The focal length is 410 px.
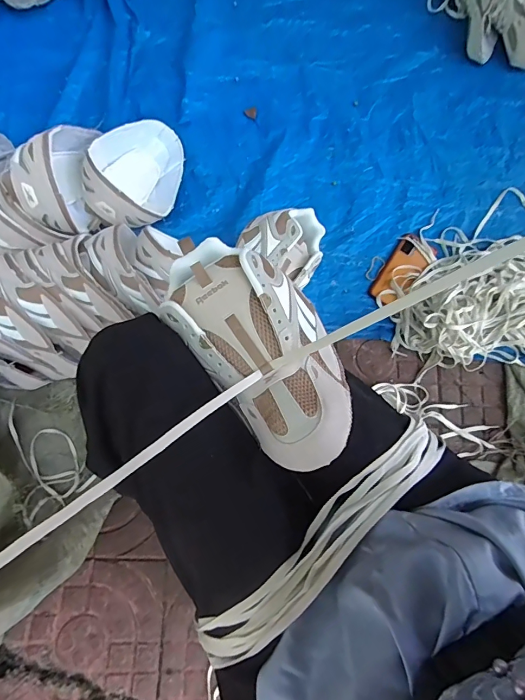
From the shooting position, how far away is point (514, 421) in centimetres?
76.8

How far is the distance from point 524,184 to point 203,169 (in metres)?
0.696

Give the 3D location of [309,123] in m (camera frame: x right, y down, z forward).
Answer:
(0.104, -0.497, 0.891)

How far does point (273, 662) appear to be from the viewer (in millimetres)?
339

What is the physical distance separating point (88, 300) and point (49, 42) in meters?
0.650

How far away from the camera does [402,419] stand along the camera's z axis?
0.419 metres

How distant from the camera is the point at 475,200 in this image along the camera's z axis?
34.39 inches

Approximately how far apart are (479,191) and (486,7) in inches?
15.29

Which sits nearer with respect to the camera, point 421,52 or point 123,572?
point 123,572

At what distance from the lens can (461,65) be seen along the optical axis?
906 mm

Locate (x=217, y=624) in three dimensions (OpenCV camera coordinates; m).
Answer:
(-0.039, 0.240, 0.355)

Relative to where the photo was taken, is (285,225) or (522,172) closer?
(285,225)

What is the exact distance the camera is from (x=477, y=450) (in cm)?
76.8

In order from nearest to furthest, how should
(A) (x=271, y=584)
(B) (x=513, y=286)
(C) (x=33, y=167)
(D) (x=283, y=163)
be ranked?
(A) (x=271, y=584), (C) (x=33, y=167), (B) (x=513, y=286), (D) (x=283, y=163)

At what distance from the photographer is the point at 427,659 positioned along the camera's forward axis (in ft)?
0.969

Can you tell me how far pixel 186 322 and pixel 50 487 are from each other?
0.499 m

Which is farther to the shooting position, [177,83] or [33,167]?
[177,83]

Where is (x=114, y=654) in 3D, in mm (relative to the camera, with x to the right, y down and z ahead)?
(-241, 494, 659)

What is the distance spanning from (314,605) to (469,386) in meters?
0.592

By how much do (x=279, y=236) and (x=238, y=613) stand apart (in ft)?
1.801

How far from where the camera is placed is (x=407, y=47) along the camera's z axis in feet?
3.032

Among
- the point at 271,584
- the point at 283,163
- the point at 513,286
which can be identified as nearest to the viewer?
the point at 271,584

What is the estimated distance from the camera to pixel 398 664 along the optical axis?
0.294 m
